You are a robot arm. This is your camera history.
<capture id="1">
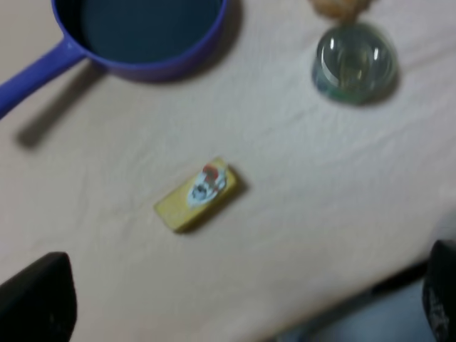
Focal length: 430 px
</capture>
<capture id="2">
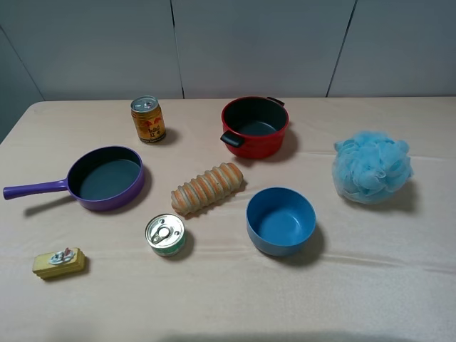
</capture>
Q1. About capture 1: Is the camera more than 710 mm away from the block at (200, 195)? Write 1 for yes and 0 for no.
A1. 0

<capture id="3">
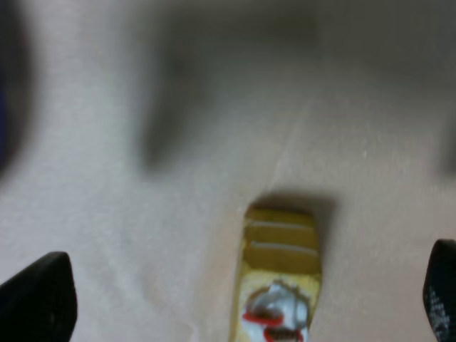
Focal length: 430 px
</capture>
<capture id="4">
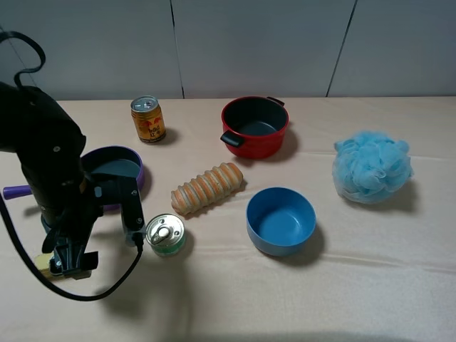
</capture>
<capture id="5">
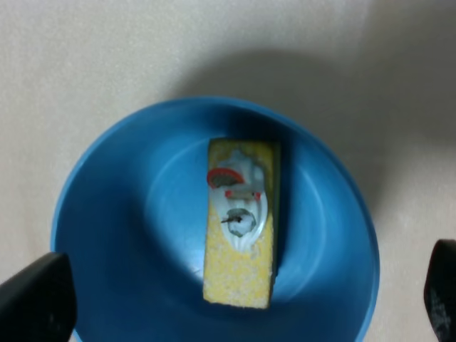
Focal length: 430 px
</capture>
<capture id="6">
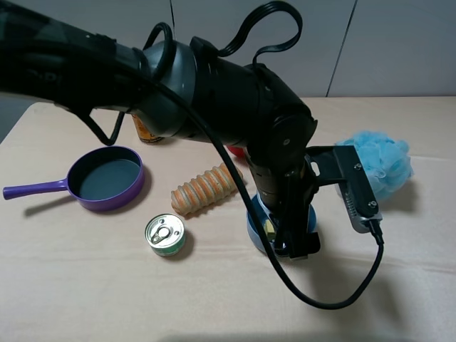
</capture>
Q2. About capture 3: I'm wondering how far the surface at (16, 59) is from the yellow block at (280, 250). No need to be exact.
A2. approximately 100 mm

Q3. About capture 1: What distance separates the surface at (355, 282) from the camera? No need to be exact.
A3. approximately 352 mm

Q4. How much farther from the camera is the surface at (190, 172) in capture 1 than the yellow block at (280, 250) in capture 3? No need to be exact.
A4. 221 mm

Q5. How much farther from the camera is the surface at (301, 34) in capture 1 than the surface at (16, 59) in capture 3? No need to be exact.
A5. 256 mm

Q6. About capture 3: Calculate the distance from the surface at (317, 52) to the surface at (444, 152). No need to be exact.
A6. approximately 55 mm

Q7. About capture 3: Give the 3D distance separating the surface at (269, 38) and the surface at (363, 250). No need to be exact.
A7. approximately 91 mm

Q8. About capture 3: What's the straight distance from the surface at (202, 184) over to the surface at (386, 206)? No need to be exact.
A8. approximately 67 mm

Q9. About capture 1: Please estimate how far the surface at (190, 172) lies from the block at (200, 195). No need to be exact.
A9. approximately 44 mm

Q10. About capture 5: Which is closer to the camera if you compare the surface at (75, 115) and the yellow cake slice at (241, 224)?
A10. the yellow cake slice at (241, 224)

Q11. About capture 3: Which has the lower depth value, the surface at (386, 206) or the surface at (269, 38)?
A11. the surface at (269, 38)

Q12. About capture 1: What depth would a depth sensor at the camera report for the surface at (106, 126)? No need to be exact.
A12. approximately 365 mm

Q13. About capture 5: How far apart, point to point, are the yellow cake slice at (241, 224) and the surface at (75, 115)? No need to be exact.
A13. approximately 100 mm

